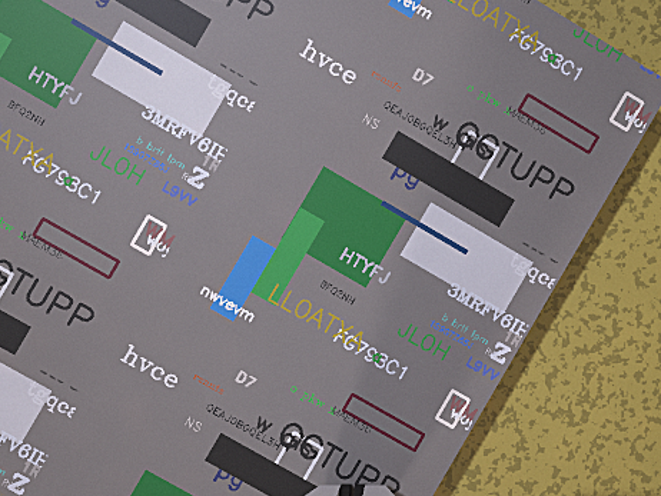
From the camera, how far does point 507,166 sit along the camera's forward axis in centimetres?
14.0

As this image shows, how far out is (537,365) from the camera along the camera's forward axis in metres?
0.155

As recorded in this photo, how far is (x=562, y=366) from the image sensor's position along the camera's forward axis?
6.10 inches

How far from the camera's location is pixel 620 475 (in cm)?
15.6

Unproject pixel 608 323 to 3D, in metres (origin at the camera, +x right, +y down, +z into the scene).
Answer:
(0.071, 0.019, 0.154)

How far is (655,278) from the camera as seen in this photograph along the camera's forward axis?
0.501 ft

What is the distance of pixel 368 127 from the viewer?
0.141 meters

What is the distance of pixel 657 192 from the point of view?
0.496 feet

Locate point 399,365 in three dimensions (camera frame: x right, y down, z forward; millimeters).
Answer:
(16, 27, 144)

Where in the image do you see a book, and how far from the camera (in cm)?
(193, 210), 14.4 cm

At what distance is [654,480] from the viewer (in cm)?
15.6
